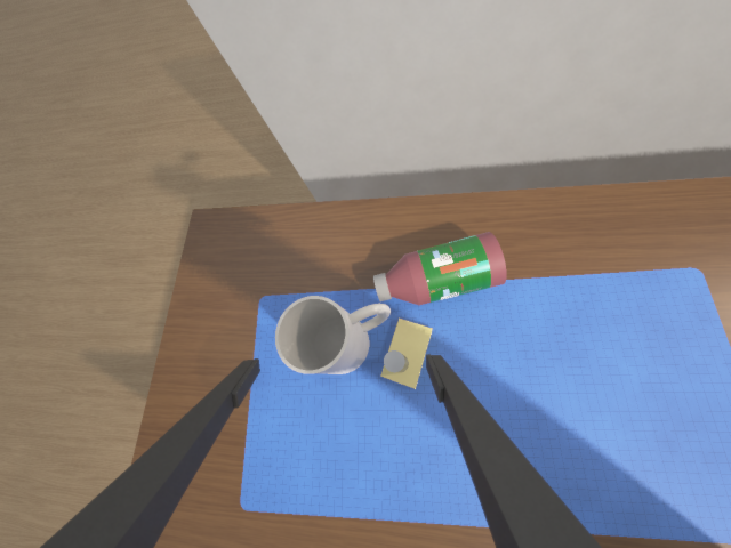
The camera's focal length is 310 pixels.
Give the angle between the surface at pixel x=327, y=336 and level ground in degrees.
0

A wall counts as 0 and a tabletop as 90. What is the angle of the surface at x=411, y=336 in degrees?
90

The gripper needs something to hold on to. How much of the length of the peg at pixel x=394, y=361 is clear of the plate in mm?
57

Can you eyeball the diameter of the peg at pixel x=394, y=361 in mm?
19

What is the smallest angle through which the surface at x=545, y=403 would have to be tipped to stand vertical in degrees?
90

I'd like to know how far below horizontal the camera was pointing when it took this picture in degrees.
69

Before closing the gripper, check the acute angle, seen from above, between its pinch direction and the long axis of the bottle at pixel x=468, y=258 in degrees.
11

